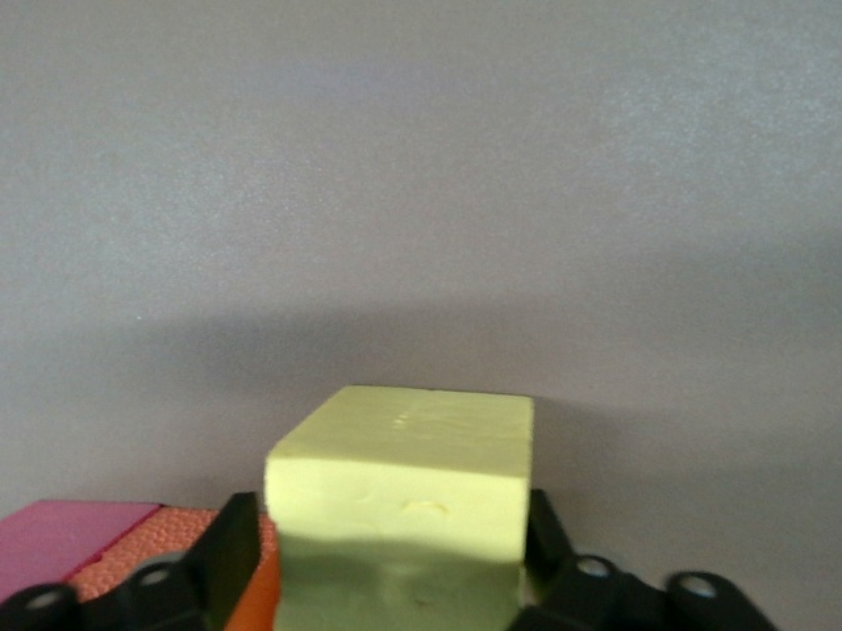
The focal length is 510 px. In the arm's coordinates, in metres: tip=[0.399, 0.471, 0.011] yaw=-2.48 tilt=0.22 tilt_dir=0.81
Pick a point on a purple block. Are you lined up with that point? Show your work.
Purple block: at (50, 538)
Going straight down, the gripper lands at: (390, 502)
Gap right in the image ≈ -0.125 m
Gap up in the image ≈ -0.021 m
Image right, in the arm's axes = (cos(yaw), sin(yaw)) = (cos(-2.48), sin(-2.48)) = (-0.789, -0.614)
Image up, in the arm's axes = (-sin(yaw), cos(yaw)) = (0.614, -0.789)
Move = gap right * image right + gap up * image up = -0.125 * (-0.789, -0.614) + (-0.021) * (0.614, -0.789) = (0.086, 0.093) m
New position = tip + move = (0.399, 0.471) + (0.086, 0.093) = (0.485, 0.564) m
Distance to move = sqrt(0.086^2 + 0.093^2) = 0.127 m
Lined up (within 0.02 m)? 0.127 >= 0.02, so no
